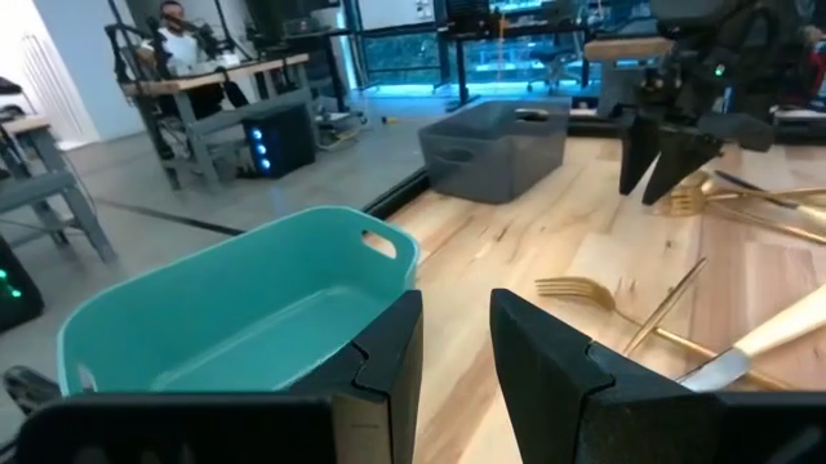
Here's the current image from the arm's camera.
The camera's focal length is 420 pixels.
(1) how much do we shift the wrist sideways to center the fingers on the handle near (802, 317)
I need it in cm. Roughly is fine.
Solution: Right by 24 centimeters
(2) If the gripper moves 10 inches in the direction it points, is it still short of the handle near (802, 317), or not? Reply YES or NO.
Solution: NO
